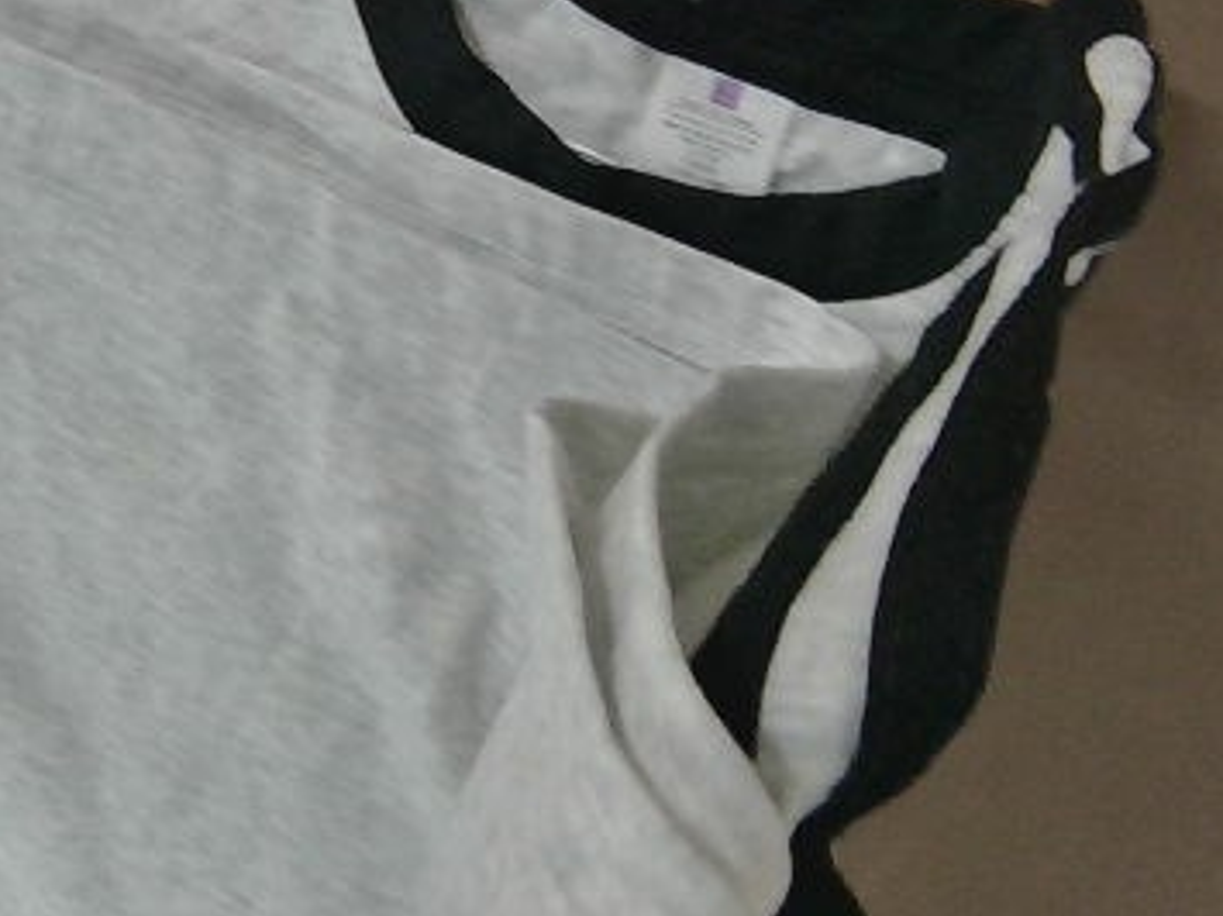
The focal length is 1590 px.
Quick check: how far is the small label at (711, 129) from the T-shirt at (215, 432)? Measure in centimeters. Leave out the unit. 11.8
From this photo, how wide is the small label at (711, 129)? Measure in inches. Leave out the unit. 1.0
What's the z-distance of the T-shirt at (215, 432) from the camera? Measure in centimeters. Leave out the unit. 32.6
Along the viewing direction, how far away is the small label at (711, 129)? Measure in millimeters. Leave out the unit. 298
